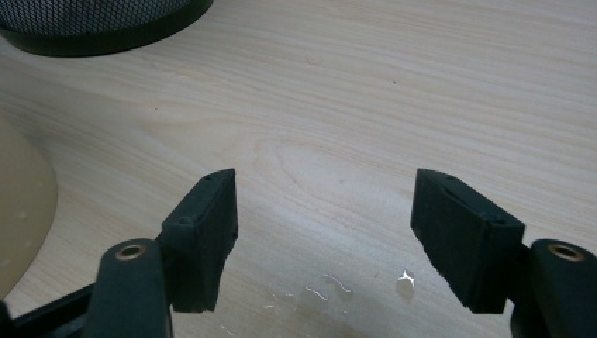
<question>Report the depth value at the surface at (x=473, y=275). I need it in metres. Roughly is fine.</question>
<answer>0.07</answer>
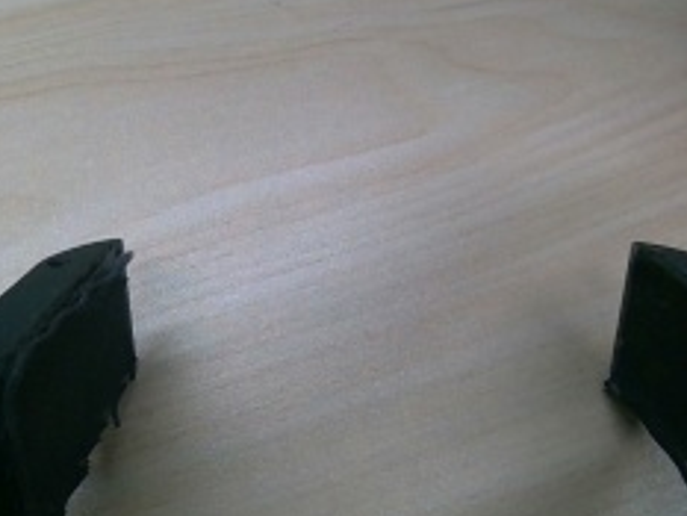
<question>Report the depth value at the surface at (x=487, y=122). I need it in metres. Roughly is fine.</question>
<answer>0.13</answer>
